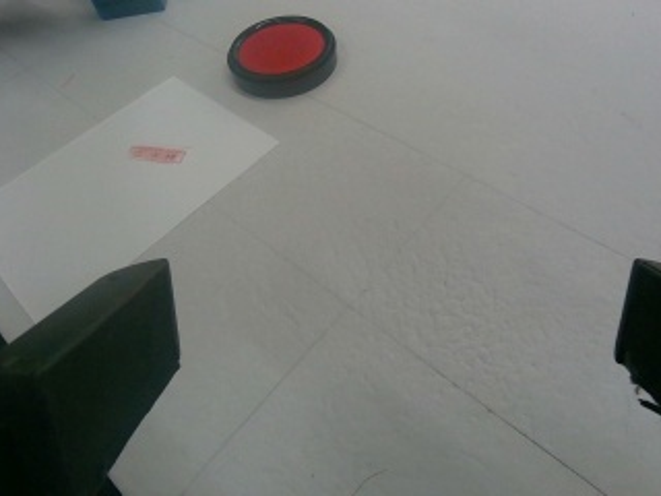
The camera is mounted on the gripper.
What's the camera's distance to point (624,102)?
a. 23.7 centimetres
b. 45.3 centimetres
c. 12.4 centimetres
a
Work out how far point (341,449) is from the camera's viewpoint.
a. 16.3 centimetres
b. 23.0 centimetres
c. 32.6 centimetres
a
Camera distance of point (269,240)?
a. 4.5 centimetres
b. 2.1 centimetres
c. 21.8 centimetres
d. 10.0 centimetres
c
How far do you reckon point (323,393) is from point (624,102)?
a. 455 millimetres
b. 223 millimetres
b
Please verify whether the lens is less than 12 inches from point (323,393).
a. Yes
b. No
a
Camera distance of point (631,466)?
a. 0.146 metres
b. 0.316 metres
a
